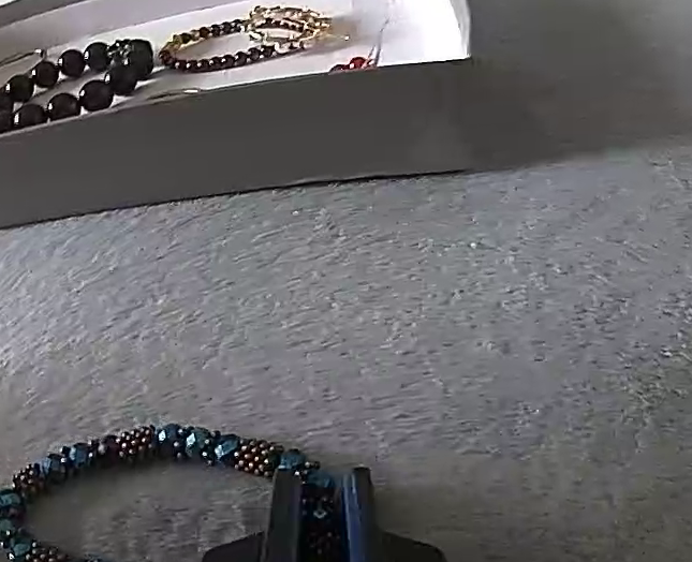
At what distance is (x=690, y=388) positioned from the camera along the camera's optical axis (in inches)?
5.10

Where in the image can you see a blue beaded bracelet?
[132, 443]

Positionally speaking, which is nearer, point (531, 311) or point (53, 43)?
point (531, 311)

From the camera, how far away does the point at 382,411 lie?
138mm

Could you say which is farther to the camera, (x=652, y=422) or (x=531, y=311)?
(x=531, y=311)

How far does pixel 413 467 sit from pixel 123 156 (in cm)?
12.7

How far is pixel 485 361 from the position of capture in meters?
0.14

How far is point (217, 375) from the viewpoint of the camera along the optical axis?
5.95 inches

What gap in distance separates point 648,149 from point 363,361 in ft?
0.40

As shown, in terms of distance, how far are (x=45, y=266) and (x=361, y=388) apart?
113 mm

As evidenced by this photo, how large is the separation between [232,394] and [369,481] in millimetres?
46

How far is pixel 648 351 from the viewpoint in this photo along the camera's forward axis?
13.9cm

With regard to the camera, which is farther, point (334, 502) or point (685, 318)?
point (685, 318)

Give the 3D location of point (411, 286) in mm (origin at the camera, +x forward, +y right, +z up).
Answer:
(164, 16, -1)

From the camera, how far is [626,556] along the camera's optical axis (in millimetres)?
105

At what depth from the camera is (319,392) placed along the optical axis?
144mm

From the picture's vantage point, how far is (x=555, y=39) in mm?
265

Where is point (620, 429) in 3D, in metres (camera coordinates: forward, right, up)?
(0.126, 0.057, -0.030)
